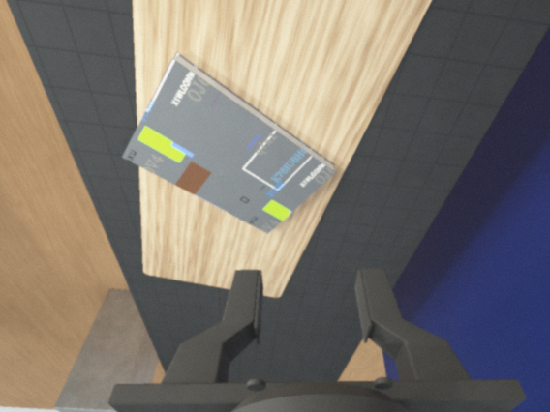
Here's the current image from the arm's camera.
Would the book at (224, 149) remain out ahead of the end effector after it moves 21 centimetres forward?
Yes.
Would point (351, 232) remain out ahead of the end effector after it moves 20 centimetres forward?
Yes.
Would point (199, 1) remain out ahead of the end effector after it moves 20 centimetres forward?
Yes.
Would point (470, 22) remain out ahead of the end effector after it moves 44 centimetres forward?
No.
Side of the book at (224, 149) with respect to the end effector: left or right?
For the book at (224, 149), it's left.
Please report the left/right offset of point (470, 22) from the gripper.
Approximately 0.164 metres to the right.
